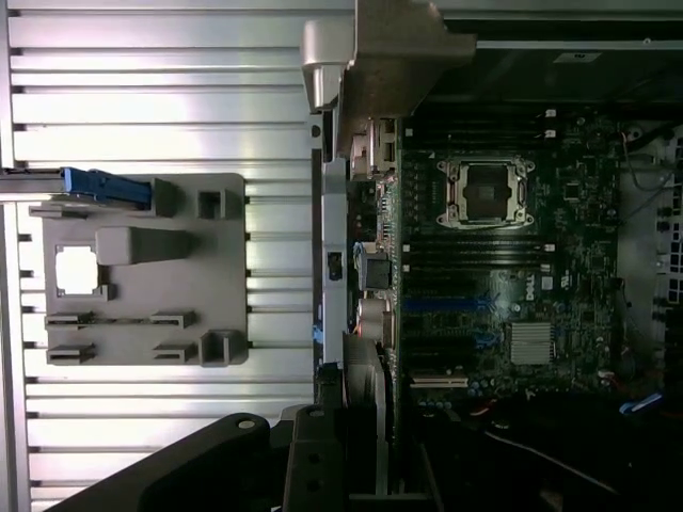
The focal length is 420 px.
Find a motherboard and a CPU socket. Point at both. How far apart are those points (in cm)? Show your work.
Motherboard: at (498, 205), depth ≈ 43.5 cm
CPU socket: at (485, 186), depth ≈ 43.4 cm
Offset across the image ≈ 2.5 cm
Depth offset = 43.5 − 43.4 = 0.1 cm
Straight-line distance = √(offset across the image² + depth offset²) = √(2.5² + 0.1²) = 2.5 cm
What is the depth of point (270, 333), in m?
0.466
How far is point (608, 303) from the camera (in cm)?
44.5
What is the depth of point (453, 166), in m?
0.432
